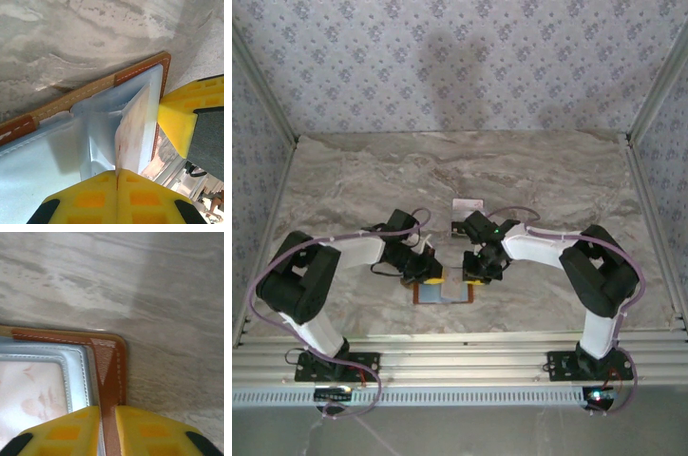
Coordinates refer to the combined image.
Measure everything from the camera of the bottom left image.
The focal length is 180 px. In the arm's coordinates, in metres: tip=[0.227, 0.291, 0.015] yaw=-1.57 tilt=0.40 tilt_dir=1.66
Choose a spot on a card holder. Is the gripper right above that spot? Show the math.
Card holder: pixel (111, 372)
Going straight down, the gripper lands at: (109, 413)
Gap right in the picture: about 0.001 m
Gap up in the picture: about 0.026 m
Picture right, in the arm's axes = (cos(yaw), sin(yaw)) = (cos(-1.57), sin(-1.57)) = (0.001, -1.000)
Picture up, in the arm's axes = (-sin(yaw), cos(yaw)) = (1.000, 0.001)
Move = gap right * picture right + gap up * picture up = 0.001 * (0.001, -1.000) + 0.026 * (1.000, 0.001) = (0.026, -0.001) m
Target = tip + move = (0.227, 0.291) + (0.026, -0.001) = (0.253, 0.290) m
Length of the move = sqrt(0.026^2 + (-0.001)^2) = 0.026 m
Lined up (within 0.02 m)? 0.026 >= 0.02, so no
